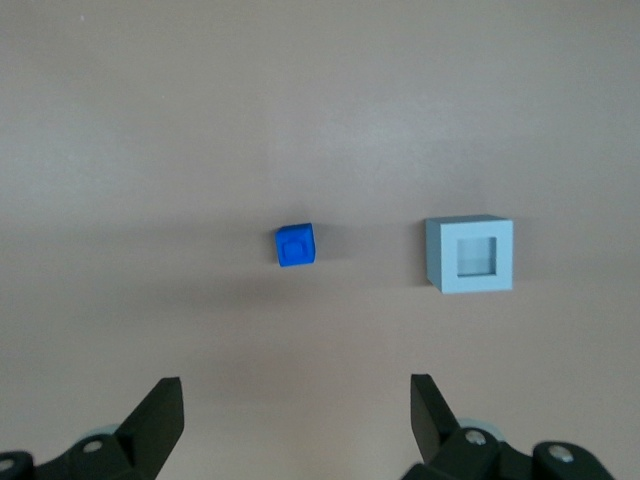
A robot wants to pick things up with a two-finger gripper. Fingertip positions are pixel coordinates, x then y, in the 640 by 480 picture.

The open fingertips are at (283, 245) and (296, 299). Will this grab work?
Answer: No

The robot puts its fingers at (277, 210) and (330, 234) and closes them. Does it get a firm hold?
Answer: No

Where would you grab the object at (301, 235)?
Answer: [[272, 248], [320, 241]]

